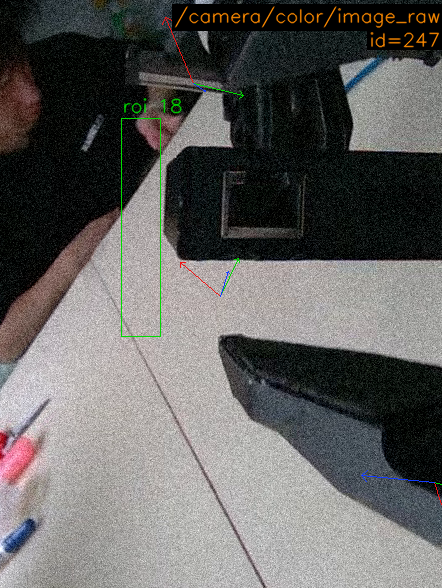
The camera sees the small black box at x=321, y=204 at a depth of 10 centimetres.
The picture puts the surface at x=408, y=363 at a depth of 9 centimetres.
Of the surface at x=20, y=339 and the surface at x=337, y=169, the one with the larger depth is the surface at x=20, y=339.
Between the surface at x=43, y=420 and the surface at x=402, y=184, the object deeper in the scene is the surface at x=43, y=420.
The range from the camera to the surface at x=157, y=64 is 14 centimetres.
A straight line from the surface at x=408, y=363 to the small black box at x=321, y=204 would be 4 centimetres long.
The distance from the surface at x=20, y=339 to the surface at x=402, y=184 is 84 centimetres.
